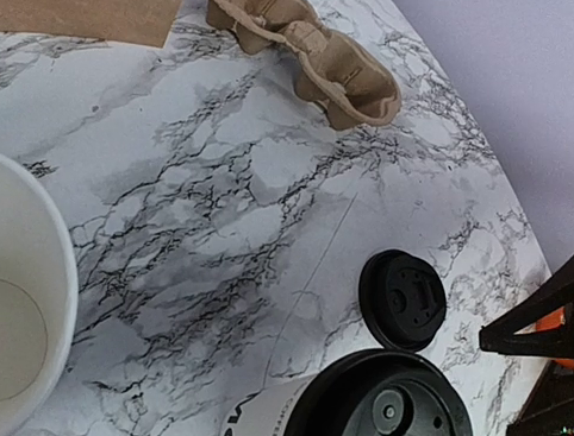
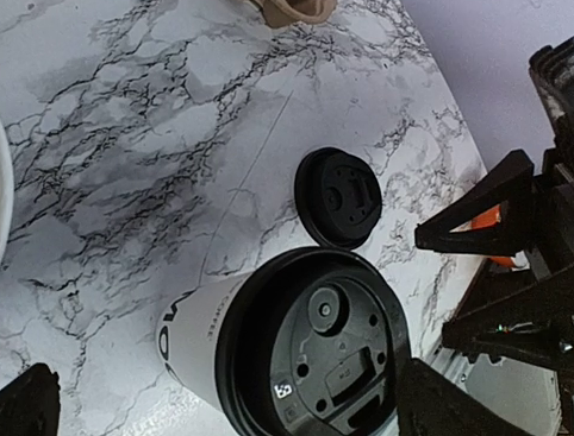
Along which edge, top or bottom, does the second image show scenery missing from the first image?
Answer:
Bottom.
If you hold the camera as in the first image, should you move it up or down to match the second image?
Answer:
Down.
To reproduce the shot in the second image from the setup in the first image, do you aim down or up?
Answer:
Down.
